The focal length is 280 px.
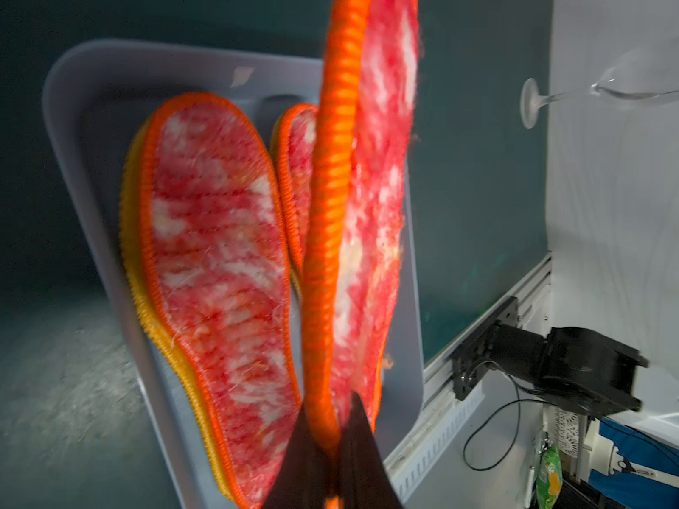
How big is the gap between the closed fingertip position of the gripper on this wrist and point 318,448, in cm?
2.7

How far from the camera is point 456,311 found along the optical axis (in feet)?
1.213

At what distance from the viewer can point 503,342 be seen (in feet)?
1.328

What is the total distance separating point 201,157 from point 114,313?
0.083 m

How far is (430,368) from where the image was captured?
346 mm

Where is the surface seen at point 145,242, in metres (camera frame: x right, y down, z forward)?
(-0.085, -0.005, 0.124)

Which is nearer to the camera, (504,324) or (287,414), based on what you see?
(287,414)

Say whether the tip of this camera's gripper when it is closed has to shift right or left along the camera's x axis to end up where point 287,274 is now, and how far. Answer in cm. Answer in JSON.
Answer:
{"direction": "left", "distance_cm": 2.9}

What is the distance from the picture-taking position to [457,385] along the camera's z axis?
381 mm

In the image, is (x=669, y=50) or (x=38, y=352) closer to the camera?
(x=38, y=352)

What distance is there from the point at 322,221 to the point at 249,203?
0.325 feet

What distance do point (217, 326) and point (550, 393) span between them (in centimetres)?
40.1

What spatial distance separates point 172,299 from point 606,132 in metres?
0.689

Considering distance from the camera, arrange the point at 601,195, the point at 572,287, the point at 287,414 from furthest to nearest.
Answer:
the point at 572,287, the point at 601,195, the point at 287,414

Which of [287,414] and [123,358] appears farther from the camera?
[287,414]

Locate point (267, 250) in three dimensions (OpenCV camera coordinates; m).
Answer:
(-0.040, -0.003, 0.158)

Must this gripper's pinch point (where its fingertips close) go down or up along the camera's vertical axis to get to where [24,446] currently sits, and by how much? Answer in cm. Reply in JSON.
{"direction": "down", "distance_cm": 3.1}

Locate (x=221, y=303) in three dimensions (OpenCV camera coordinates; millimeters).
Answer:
(-62, 24, 148)

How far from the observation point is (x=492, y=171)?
0.395m

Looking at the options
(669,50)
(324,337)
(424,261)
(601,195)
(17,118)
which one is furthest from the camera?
(601,195)

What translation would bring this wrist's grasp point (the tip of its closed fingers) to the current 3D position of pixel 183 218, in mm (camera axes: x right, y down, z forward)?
(-71, -64, 35)

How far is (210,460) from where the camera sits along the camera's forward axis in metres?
0.171

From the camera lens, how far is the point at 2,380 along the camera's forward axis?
118 mm

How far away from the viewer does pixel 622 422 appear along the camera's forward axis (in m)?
0.328

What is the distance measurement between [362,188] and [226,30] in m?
0.148

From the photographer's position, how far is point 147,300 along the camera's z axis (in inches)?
5.11

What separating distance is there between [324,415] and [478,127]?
0.383 m
